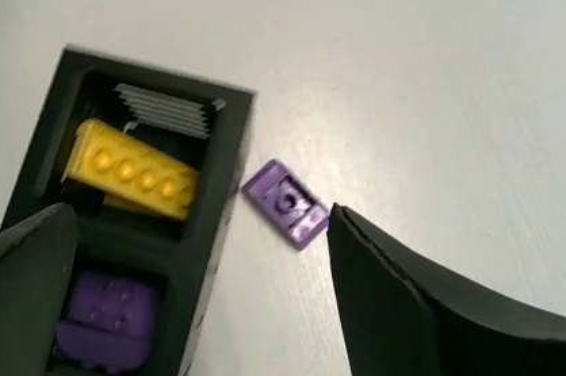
If the image were flipped top-to-bottom, would the yellow lego @ (x=113, y=162) lie to the left or right of the purple lego @ (x=272, y=190)?
left

To hold on to the yellow lego @ (x=113, y=162) for as long as possible while panning, which way should the camera go, right or left?
left

